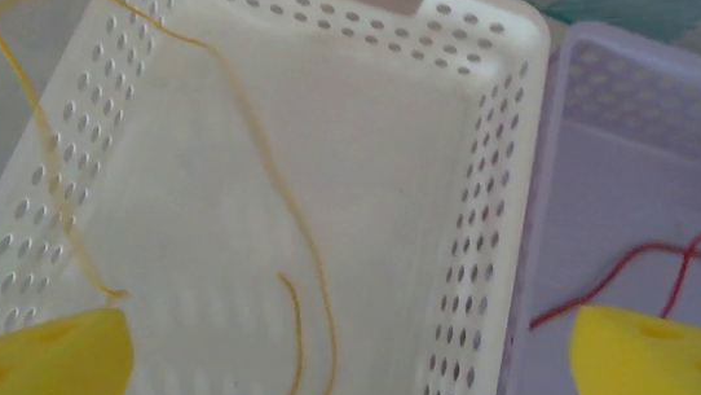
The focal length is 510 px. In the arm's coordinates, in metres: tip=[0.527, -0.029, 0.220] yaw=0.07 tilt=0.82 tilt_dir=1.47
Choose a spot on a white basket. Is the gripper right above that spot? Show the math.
White basket: pixel (397, 105)
Where the gripper would land: (284, 330)
Error right in the picture ~ 0.063 m
Error up in the picture ~ 0.130 m
Picture right, in the arm's axes = (cos(yaw), sin(yaw)) = (cos(0.07), sin(0.07)) = (0.998, 0.070)
Picture up, in the arm's axes = (-sin(yaw), cos(yaw)) = (-0.070, 0.998)
Move = error right * picture right + error up * picture up = 0.063 * (0.998, 0.070) + 0.130 * (-0.070, 0.998) = (0.054, 0.134) m
Target = tip + move = (0.527, -0.029) + (0.054, 0.134) = (0.581, 0.105) m
Length of the move = sqrt(0.054**2 + 0.134**2) = 0.144 m
Lined up (within 0.02 m)? 0.144 >= 0.02, so no
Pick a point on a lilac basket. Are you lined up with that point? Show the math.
Lilac basket: pixel (651, 124)
Where the gripper would land: (284, 330)
Error right in the picture ~ 0.216 m
Error up in the picture ~ 0.115 m
Picture right, in the arm's axes = (cos(yaw), sin(yaw)) = (cos(0.07), sin(0.07)) = (0.998, 0.070)
Picture up, in the arm's axes = (-sin(yaw), cos(yaw)) = (-0.070, 0.998)
Move = error right * picture right + error up * picture up = 0.216 * (0.998, 0.070) + 0.115 * (-0.070, 0.998) = (0.208, 0.130) m
Target = tip + move = (0.527, -0.029) + (0.208, 0.130) = (0.735, 0.101) m
Length of the move = sqrt(0.208**2 + 0.130**2) = 0.245 m
Lined up (within 0.02 m)? 0.245 >= 0.02, so no
